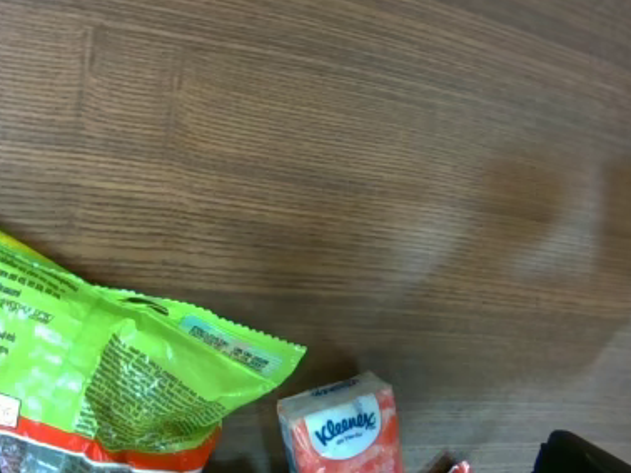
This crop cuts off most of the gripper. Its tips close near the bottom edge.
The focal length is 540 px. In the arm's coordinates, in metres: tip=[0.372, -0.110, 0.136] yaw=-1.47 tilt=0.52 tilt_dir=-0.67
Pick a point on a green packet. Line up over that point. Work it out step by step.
Green packet: pixel (99, 375)
Spot straight below the gripper: (157, 337)
Offset right in the image ≈ -0.020 m
Offset up in the image ≈ -0.011 m
Image right, in the arm's axes = (cos(yaw), sin(yaw)) = (cos(-1.47), sin(-1.47)) = (0.101, -0.995)
Image up, in the arm's axes = (-sin(yaw), cos(yaw)) = (0.995, 0.101)
Move = offset right · image right + offset up · image up = -0.020 · (0.101, -0.995) + (-0.011) · (0.995, 0.101) = (-0.013, 0.019) m
Target = tip + move = (0.372, -0.110) + (-0.013, 0.019) = (0.359, -0.091) m
Length of the move = √((-0.013)² + 0.019²) = 0.023 m
Lined up before moving (within 0.02 m)? 0.023 ≥ 0.02, so no
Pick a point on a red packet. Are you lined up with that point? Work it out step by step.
Red packet: pixel (338, 418)
Spot straight below the gripper: (157, 337)
Offset right in the image ≈ 0.083 m
Offset up in the image ≈ -0.046 m
Image right, in the arm's axes = (cos(yaw), sin(yaw)) = (cos(-1.47), sin(-1.47)) = (0.101, -0.995)
Image up, in the arm's axes = (-sin(yaw), cos(yaw)) = (0.995, 0.101)
Move = offset right · image right + offset up · image up = 0.083 · (0.101, -0.995) + (-0.046) · (0.995, 0.101) = (-0.037, -0.087) m
Target = tip + move = (0.372, -0.110) + (-0.037, -0.087) = (0.335, -0.197) m
Length of the move = √((-0.037)² + (-0.087)²) = 0.095 m
Lined up (within 0.02 m)? 0.095 ≥ 0.02, so no
